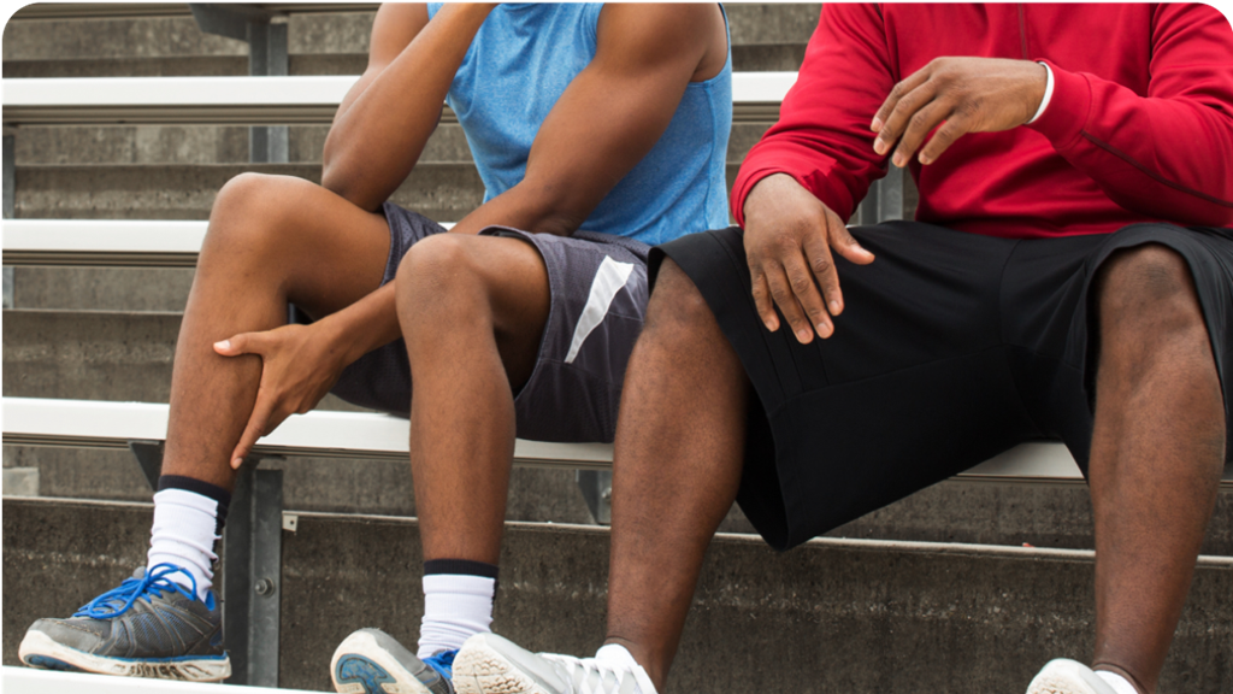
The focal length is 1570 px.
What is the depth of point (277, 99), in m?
2.532
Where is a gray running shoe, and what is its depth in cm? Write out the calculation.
Location: (137, 634)
Endpoints: (21, 643), (220, 629)
Apparent span = √((220 − 21)² + (643 − 629)²) = 199 px
Actual span ≈ 20.6 cm
Distance = focal length × actual span ÷ apparent span = 1570 × 20.6 ÷ 199 = 162.5 cm
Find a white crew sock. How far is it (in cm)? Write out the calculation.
Location: (186, 536)
Endpoints: (176, 489), (199, 598)
Apparent span = √((199 − 176)² + (598 − 489)²) = 111 px
Actual span ≈ 11.9 cm
Distance = focal length × actual span ÷ apparent span = 1570 × 11.9 ÷ 111 = 168.3 cm
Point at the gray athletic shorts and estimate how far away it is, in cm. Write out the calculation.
Location: (565, 343)
Endpoints: (343, 370), (641, 321)
Apparent span = √((641 − 343)² + (370 − 321)²) = 302 px
Actual span ≈ 34.1 cm
Distance = focal length × actual span ÷ apparent span = 1570 × 34.1 ÷ 302 = 177.3 cm
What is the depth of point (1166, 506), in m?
1.408
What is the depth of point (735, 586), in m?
1.974
